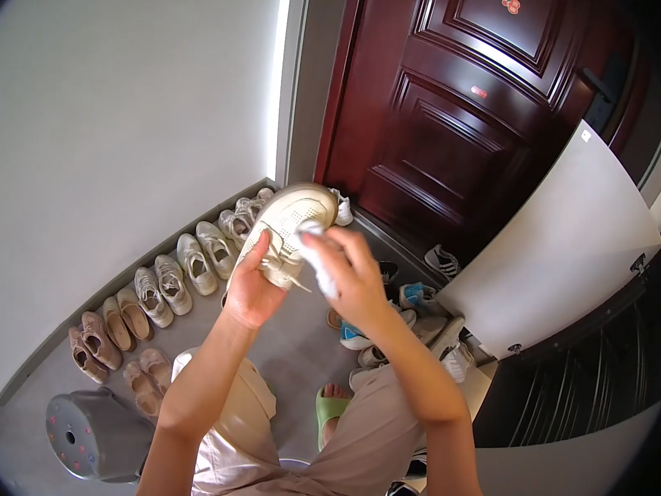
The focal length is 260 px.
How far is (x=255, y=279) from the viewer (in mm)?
316

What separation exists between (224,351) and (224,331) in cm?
2.8

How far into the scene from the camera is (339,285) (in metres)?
0.293

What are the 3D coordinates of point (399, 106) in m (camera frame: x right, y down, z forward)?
(0.261, -0.507, 0.798)

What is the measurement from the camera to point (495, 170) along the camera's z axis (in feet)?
2.420

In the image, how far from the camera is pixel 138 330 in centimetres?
66.3

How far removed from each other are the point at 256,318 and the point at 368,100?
867 millimetres

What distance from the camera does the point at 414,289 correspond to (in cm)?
83.6

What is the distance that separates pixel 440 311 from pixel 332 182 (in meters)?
0.760

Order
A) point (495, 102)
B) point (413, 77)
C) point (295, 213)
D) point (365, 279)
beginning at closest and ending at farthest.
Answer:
point (365, 279) → point (295, 213) → point (413, 77) → point (495, 102)

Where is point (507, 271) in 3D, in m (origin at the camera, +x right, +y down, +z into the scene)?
(0.486, 0.065, 0.572)

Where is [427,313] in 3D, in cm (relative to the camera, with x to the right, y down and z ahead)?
(39.3, 25.9, 94.7)

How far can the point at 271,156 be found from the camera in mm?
1032

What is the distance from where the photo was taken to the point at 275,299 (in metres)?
0.330

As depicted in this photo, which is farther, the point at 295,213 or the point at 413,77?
the point at 413,77

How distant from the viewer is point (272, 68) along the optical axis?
710mm

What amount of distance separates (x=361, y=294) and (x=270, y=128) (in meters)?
0.869

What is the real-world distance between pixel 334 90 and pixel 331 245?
0.821 meters

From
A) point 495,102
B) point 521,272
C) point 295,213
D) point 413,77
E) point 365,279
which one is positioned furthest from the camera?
point 495,102

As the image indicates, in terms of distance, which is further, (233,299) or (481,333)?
(481,333)

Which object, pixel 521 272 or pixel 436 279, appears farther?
pixel 436 279

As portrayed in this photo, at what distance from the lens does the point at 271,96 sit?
797mm

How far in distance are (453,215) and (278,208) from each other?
85.4cm
